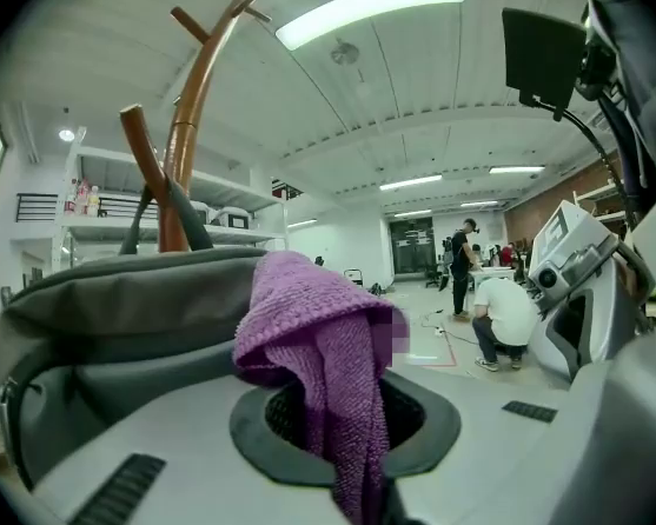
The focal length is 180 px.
Query: Please tell me the depth of the point at (423, 261) as seen from the camera. No need to be exact.
Result: 5.5 m
Query: Along the viewing direction, how far away is the point at (488, 366)? No need to be exact.
Result: 1.1 m
Query: How far is the point at (451, 252) from where the picture was taken? No need to be exact.
Result: 2.4 m
